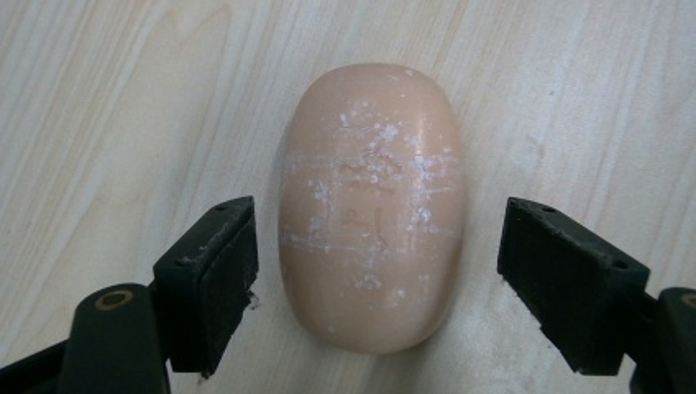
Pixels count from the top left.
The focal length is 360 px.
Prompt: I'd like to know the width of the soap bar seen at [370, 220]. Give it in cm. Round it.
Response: 5

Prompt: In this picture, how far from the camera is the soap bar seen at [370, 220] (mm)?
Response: 103

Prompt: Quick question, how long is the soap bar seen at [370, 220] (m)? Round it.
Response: 0.09

